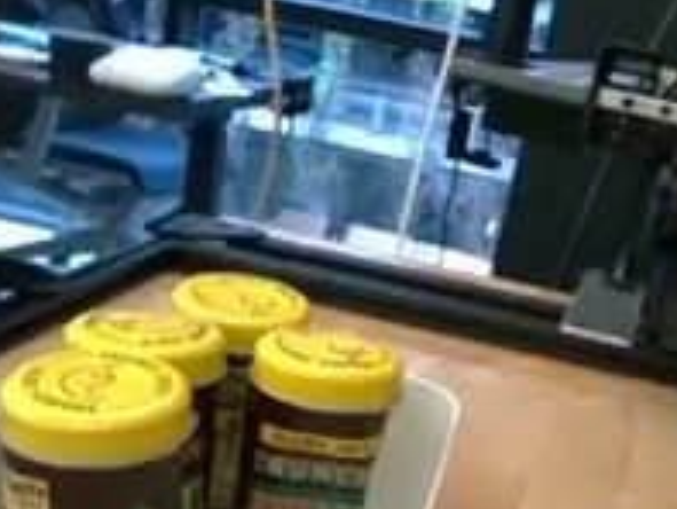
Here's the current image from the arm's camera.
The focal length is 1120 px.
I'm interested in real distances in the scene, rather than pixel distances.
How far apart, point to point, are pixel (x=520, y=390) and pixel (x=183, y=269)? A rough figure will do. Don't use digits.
One foot
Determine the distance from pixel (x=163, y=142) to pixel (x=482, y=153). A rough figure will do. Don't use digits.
Seven feet
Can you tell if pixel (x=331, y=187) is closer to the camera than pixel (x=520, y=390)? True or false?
False
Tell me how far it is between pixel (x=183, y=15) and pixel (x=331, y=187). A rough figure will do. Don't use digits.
Two feet
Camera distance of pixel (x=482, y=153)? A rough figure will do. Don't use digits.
Four feet
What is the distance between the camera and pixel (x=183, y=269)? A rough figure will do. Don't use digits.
Three feet
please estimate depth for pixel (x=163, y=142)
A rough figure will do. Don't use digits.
Eleven feet
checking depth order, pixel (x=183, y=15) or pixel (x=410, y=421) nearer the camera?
Pixel (x=410, y=421)
